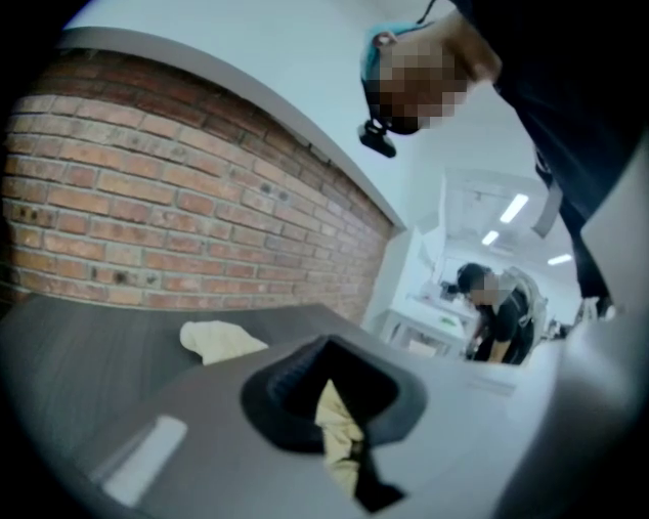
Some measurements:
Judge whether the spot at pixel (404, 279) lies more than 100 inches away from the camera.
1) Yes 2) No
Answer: 2
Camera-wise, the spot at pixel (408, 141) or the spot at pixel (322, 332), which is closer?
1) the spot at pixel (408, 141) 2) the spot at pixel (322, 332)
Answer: 2
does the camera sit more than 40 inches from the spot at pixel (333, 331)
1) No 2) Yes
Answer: 1
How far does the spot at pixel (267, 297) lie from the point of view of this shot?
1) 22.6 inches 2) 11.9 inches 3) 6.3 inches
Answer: 1
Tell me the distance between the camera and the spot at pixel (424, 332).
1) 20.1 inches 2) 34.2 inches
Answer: 2
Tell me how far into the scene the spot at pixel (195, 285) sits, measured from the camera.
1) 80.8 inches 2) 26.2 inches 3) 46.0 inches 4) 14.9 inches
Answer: 4
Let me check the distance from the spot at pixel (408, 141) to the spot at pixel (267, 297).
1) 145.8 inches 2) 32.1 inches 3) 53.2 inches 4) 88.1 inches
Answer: 3
